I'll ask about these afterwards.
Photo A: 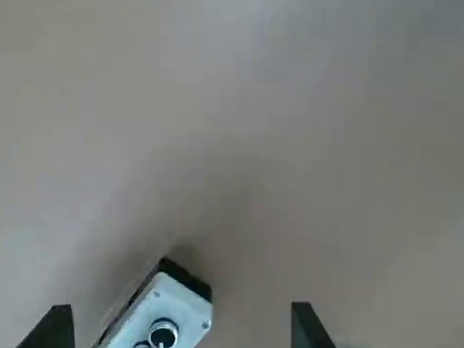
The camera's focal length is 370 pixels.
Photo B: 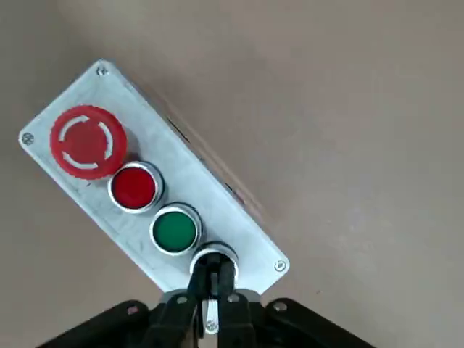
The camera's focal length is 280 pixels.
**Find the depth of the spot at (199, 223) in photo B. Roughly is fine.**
about 158mm

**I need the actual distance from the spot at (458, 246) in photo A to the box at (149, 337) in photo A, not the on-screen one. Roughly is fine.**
about 348mm

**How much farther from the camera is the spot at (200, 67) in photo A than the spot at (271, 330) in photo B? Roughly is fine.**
264mm

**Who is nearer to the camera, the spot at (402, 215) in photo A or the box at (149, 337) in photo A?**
the box at (149, 337) in photo A

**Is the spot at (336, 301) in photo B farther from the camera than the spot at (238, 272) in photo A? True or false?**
false

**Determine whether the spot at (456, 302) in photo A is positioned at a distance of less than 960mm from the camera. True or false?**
true

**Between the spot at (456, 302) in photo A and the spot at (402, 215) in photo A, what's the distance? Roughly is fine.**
about 130mm

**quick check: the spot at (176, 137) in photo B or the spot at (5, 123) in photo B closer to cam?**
the spot at (176, 137) in photo B

